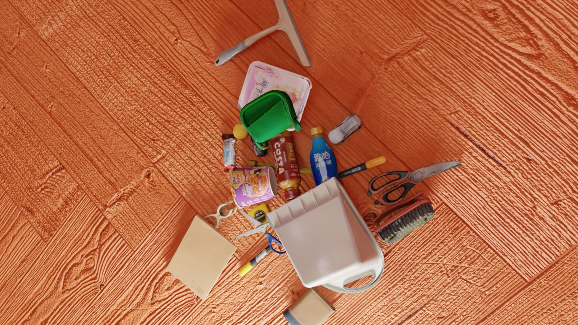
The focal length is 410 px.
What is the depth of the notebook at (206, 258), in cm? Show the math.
Edges: (217, 231), (184, 284)
Physical span across the line of sight ≈ 17.8 cm
Span in pixels = √((217 − 184)² + (284 − 231)²) = 62 px
Depth = focal length × physical span ÷ span in pixels = 410 × 17.8 ÷ 62 = 117.7 cm
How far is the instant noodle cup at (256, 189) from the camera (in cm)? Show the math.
Edges: (231, 187), (277, 187)
Physical span across the line of sight ≈ 11.9 cm
Span in pixels = 277 − 231 = 46 px
Depth = focal length × physical span ÷ span in pixels = 410 × 11.9 ÷ 46 = 106.1 cm
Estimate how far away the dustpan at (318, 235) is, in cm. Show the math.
Edges: (305, 192), (361, 291)
Physical span across the line of sight ≈ 27.8 cm
Span in pixels = √((361 − 305)² + (291 − 192)²) = 114 px
Depth = focal length × physical span ÷ span in pixels = 410 × 27.8 ÷ 114 = 100.0 cm
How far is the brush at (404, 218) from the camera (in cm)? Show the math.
Edges: (377, 234), (430, 200)
Physical span across the line of sight ≈ 14.8 cm
Span in pixels = √((430 − 377)² + (234 − 200)²) = 63 px
Depth = focal length × physical span ÷ span in pixels = 410 × 14.8 ÷ 63 = 96.3 cm
